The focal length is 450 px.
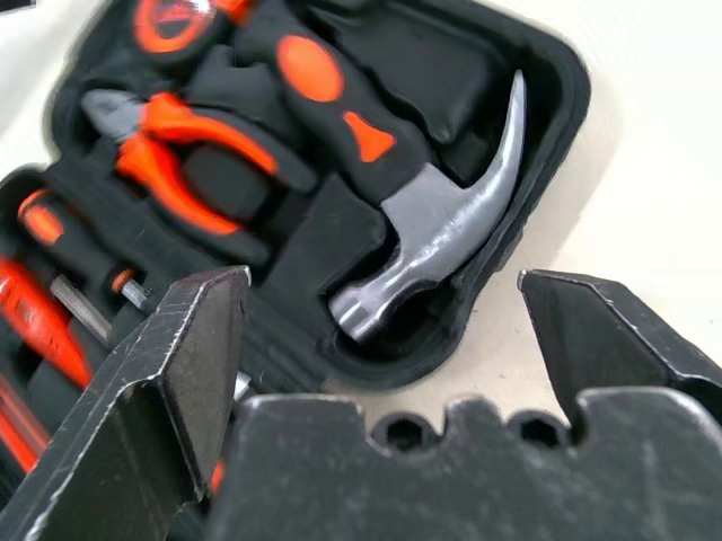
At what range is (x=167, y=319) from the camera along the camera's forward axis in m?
0.068

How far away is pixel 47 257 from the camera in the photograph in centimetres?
21.9

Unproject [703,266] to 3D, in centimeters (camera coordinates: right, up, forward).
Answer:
(11.2, -0.1, 14.4)

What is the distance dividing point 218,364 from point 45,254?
196 mm

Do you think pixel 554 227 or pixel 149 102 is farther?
pixel 149 102

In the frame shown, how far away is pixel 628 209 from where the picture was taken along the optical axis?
15.4 cm

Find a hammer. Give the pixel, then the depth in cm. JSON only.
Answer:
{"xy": [451, 237], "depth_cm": 14.8}

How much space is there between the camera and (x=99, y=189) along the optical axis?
215 mm

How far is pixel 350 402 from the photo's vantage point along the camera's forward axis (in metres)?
0.052

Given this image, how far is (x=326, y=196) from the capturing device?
0.569ft

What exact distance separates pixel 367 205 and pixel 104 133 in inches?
5.77

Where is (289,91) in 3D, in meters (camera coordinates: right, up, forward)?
(-0.028, 0.069, 0.178)

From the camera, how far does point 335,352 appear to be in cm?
16.0

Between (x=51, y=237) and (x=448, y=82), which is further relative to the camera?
(x=51, y=237)

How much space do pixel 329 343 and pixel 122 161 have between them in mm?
133

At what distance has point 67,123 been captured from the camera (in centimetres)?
22.9

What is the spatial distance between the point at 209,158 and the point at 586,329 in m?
0.168

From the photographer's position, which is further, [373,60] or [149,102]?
[149,102]
